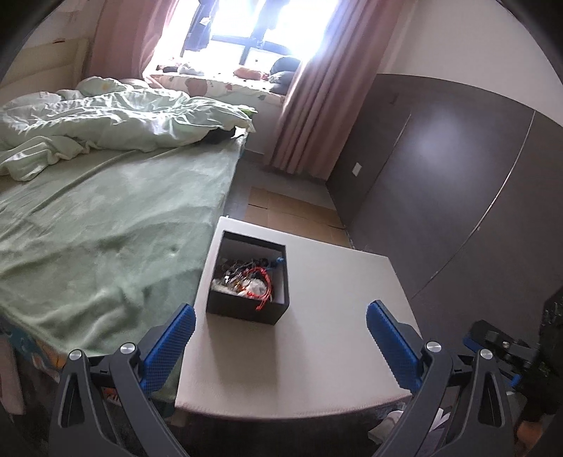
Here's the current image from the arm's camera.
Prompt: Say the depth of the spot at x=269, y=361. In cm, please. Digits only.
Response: 25.8

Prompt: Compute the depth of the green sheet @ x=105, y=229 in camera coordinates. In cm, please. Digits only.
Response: 30.1

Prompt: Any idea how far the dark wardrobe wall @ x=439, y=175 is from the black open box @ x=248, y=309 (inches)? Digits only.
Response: 37.5

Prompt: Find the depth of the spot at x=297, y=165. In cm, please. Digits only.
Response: 174.7

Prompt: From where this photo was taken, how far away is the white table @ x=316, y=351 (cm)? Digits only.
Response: 29.1

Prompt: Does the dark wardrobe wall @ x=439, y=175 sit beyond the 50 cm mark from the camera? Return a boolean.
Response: true

